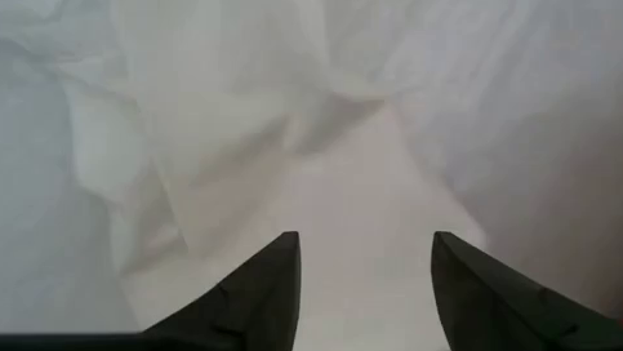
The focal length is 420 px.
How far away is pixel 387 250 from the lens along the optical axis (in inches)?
8.30

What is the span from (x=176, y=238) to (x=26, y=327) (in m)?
0.082

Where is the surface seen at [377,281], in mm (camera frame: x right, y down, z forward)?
(33, 54, 209)

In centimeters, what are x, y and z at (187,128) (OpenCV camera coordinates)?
(-6.2, -2.3, 21.0)

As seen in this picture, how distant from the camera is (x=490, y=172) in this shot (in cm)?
21.5

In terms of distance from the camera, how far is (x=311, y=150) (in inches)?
8.33

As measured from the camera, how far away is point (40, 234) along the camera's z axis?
205mm

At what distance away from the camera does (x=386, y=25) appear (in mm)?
215

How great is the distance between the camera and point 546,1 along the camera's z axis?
219mm

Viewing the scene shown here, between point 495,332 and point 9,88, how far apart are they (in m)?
0.237

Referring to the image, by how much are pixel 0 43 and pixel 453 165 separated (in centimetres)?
23.4

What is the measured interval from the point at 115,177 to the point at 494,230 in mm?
194

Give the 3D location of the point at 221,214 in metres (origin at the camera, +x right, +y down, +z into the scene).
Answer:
(-0.045, 0.020, 0.209)

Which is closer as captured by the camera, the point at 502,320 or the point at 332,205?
the point at 502,320

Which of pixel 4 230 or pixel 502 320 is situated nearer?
pixel 502 320

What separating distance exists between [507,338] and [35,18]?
244 millimetres

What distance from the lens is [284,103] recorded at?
0.212 metres

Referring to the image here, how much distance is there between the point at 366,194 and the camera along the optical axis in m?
0.212

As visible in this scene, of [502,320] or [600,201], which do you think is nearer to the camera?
[502,320]

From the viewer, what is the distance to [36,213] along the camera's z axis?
0.206 meters

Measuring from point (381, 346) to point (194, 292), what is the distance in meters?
0.097
